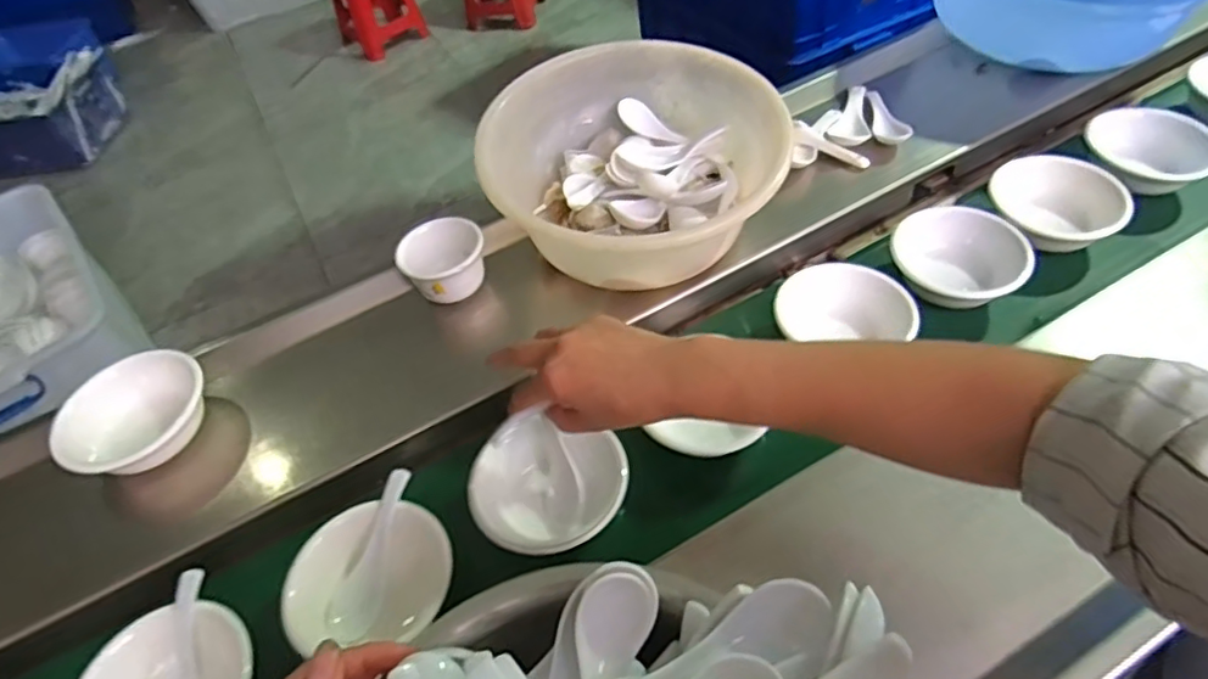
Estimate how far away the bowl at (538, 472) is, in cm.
51.8
